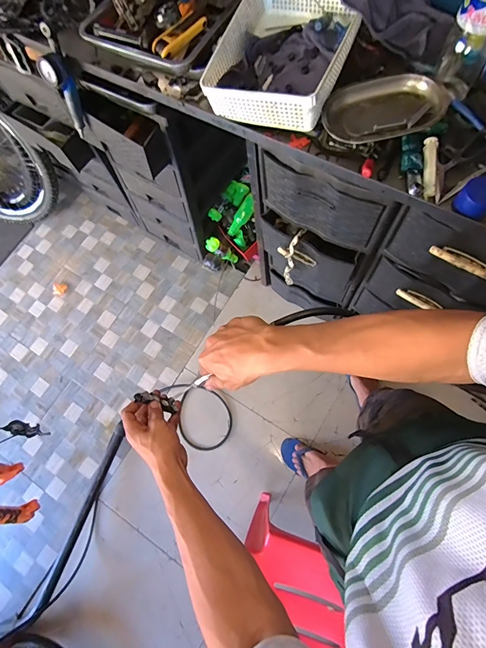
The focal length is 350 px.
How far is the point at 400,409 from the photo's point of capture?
2.330ft

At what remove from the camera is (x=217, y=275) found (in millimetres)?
1588

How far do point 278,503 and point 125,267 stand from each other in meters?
1.201

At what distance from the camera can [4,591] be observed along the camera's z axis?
50.83 inches

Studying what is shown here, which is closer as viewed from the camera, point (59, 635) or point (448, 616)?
point (448, 616)

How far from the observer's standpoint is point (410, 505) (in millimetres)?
374

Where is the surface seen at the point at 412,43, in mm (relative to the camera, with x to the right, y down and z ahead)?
(354, -587, 739)

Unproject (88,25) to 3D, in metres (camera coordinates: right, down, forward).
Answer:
(-0.333, -0.646, 0.763)

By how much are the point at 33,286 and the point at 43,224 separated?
0.336 m

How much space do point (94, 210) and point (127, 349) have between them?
752mm

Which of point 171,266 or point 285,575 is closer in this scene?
point 285,575

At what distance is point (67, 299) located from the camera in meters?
1.626

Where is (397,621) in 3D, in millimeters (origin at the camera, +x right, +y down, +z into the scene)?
(119, 230, 272)

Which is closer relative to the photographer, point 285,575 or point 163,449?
point 163,449

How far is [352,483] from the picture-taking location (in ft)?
1.673

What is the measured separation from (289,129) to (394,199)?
256mm

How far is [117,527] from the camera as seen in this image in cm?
132.6

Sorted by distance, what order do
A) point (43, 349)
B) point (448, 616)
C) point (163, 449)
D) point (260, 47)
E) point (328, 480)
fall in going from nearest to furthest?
point (448, 616), point (163, 449), point (328, 480), point (260, 47), point (43, 349)

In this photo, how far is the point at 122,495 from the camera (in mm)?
1364

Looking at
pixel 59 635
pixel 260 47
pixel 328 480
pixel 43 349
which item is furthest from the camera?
pixel 43 349

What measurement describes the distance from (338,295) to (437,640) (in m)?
1.073

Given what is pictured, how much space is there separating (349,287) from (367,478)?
0.744 m

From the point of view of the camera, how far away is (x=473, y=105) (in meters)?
0.696
